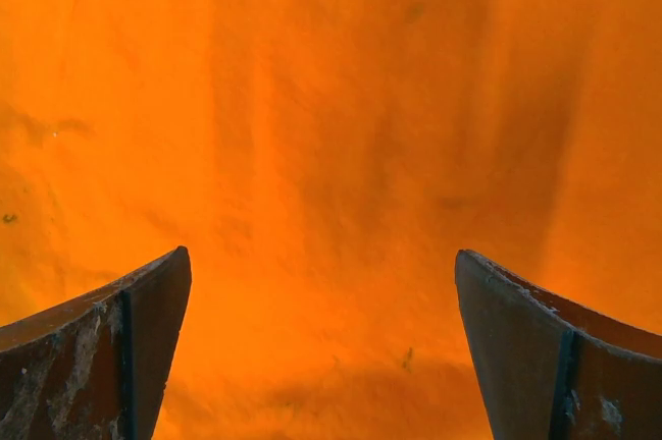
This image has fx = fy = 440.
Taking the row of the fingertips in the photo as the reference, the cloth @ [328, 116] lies above it.
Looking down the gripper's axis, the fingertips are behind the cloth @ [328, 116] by 7 cm.
